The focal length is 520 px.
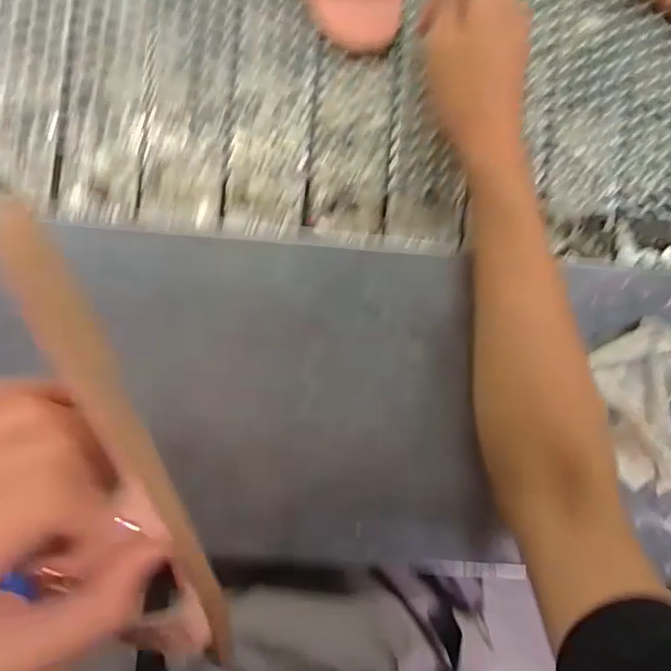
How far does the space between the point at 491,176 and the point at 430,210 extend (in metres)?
0.088

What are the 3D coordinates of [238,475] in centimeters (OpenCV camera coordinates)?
(-7.4, 10.8, 41.0)

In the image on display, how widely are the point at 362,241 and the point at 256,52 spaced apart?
175 millimetres

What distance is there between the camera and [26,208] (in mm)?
413

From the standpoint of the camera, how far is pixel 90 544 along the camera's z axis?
0.642ft

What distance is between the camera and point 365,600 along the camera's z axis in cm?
47.1

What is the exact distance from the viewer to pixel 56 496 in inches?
7.30

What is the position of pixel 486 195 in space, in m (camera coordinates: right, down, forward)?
(0.104, -0.096, 0.346)

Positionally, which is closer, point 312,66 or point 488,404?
point 488,404

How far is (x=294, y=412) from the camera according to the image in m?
0.411

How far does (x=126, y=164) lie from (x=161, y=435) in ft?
0.709

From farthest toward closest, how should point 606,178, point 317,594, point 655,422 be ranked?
1. point 317,594
2. point 606,178
3. point 655,422

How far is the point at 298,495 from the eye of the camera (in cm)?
40.6

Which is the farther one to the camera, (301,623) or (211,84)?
(301,623)

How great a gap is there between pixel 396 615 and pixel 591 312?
311 millimetres

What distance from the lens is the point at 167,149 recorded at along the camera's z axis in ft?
1.364

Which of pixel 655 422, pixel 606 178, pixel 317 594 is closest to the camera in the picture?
pixel 655 422

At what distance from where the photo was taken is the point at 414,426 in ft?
1.268

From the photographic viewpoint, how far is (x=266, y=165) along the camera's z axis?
42.1cm

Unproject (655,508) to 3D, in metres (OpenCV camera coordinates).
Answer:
(0.248, 0.133, 0.396)

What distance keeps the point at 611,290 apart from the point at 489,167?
14.7 centimetres

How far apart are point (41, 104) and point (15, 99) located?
0.021 metres
